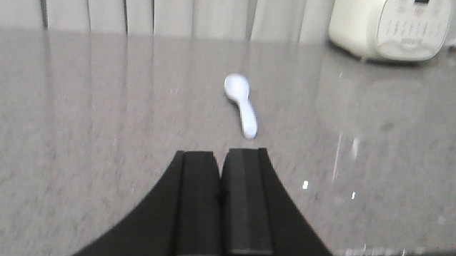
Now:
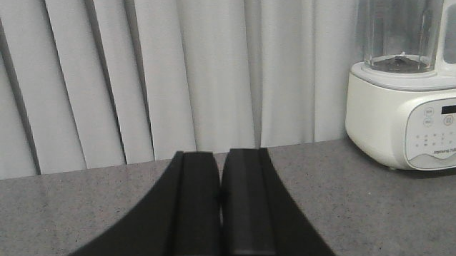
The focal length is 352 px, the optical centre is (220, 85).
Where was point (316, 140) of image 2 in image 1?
[300, 40]
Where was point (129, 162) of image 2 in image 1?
[130, 32]
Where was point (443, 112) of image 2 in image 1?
[416, 1]
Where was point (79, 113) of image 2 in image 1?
out of view
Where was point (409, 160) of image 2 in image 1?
[378, 46]
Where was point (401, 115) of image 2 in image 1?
[378, 1]
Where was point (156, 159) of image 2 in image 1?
[155, 33]
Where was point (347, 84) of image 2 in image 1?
out of view
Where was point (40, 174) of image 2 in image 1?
[47, 28]
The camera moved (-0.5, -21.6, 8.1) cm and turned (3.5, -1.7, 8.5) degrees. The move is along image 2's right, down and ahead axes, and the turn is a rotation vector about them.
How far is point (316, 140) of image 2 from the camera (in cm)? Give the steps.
Same point in image 1: (300, 40)
Lens distortion: small
Corrected for the turn = (300, 40) rotated by (-3.5, 1.7, -8.5) degrees = (304, 49)
Shift in y = 49 - 140 = -91 px
Pixels from centre = 49 - 85 = -36 px
Depth = (focal length * move down - pixels from centre * move ahead) / shift = (352 * (-21.6) - (-36) * 8.1) / (-91) = (-7603.2 - (-291.6)) / (-91) = -7311.6 / (-91) = 80.3 cm
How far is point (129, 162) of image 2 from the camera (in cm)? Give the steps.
Same point in image 1: (130, 32)
Lens distortion: small
Corrected for the turn = (130, 32) rotated by (-3.5, 1.7, -8.5) degrees = (136, 67)
Shift in y = 67 - 162 = -95 px
Pixels from centre = 67 - 85 = -18 px
Depth = (focal length * move down - pixels from centre * move ahead) / shift = (352 * (-21.6) - (-18) * 8.1) / (-95) = (-7603.2 - (-145.8)) / (-95) = -7457.4 / (-95) = 78.5 cm
